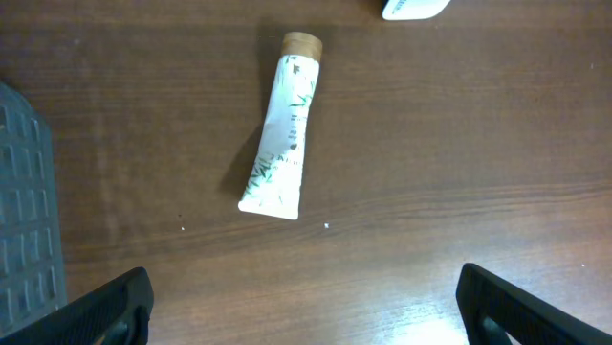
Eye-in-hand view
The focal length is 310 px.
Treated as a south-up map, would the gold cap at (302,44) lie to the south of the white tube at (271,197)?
yes
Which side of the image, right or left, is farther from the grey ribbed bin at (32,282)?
right
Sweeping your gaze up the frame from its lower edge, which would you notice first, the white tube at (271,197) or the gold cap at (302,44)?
the white tube
